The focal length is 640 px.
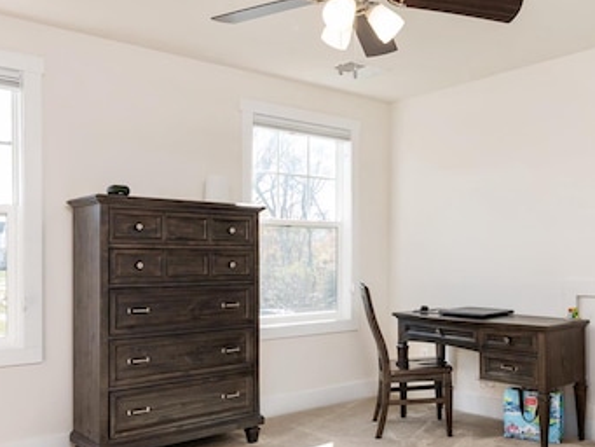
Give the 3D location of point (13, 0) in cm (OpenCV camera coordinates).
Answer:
(-143, -113, 363)

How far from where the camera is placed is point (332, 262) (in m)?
5.21

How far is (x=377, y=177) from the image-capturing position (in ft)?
17.7

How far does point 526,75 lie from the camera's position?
4.40 m

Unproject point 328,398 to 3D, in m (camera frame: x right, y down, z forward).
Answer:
(0.25, 1.37, 4.94)

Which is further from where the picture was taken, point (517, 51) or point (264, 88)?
point (264, 88)

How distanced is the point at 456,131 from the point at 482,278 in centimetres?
115

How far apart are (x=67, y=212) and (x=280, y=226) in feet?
5.01

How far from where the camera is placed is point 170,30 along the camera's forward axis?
396 centimetres

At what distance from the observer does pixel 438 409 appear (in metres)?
4.41

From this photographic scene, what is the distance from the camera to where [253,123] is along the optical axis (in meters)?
4.78

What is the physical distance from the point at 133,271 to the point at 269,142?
169cm

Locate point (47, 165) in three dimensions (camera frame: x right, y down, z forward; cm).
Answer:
(-140, -32, 394)

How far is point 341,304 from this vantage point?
518 centimetres

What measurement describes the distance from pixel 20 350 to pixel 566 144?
11.7 feet

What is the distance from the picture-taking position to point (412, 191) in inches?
207

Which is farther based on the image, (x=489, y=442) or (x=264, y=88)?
(x=264, y=88)

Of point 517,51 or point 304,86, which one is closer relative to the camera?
point 517,51

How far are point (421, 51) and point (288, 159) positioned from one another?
139 centimetres

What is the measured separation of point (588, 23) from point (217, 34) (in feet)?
7.05

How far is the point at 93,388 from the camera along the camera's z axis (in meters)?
3.61
